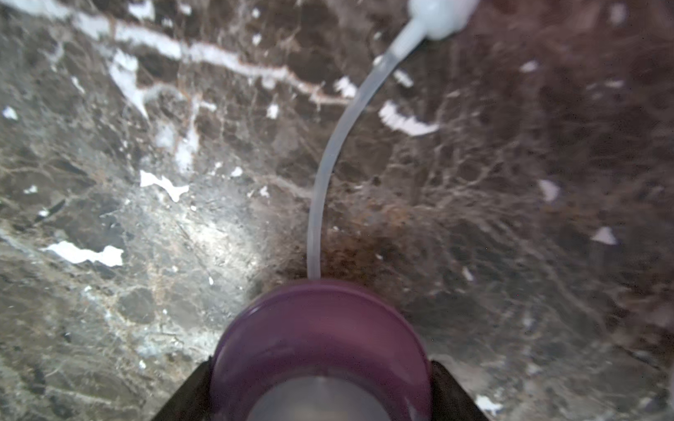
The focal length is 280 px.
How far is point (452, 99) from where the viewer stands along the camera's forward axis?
0.101 metres

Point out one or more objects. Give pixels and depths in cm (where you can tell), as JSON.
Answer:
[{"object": "thin pale straw", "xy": [330, 154], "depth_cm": 10.3}, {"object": "translucent purple nipple", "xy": [319, 330]}]

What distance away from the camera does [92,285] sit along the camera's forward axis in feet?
0.355

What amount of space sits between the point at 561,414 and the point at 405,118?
5.35 inches

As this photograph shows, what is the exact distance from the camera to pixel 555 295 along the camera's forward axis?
0.379 feet

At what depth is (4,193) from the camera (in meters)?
0.100

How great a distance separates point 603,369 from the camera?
122 mm

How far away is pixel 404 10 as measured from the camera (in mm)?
95

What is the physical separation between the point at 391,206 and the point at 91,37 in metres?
0.120

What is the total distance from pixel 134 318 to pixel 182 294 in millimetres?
24

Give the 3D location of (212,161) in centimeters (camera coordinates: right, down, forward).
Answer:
(-4.7, -1.7, 10.1)

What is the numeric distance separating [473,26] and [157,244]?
0.447 feet

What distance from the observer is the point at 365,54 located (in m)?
0.097

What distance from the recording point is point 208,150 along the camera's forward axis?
0.100 meters

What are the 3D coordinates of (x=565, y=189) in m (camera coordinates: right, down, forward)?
(0.083, -0.007, 0.108)
